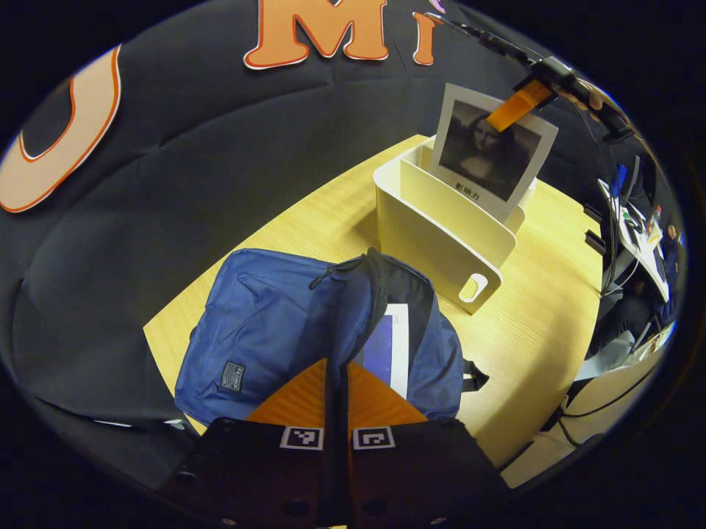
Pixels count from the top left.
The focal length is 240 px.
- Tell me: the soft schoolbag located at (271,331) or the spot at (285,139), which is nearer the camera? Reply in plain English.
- I'd say the soft schoolbag located at (271,331).
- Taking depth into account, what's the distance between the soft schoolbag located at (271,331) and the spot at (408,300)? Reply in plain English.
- Roughly 19.8 cm.
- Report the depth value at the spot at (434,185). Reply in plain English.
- Somewhere near 35.0 cm.
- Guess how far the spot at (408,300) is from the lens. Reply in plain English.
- 33.5 cm, roughly.
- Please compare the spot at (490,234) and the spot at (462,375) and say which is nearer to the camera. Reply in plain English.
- The spot at (462,375) is nearer the lens.
